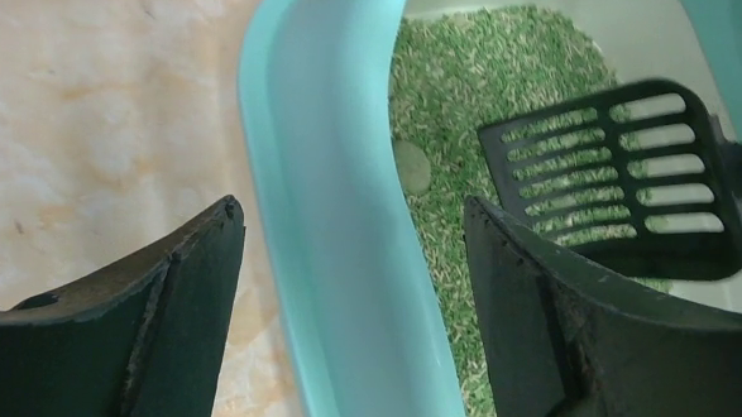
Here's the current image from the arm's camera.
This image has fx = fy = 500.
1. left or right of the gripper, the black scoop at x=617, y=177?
right
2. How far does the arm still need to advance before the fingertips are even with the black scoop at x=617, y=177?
2.6 in
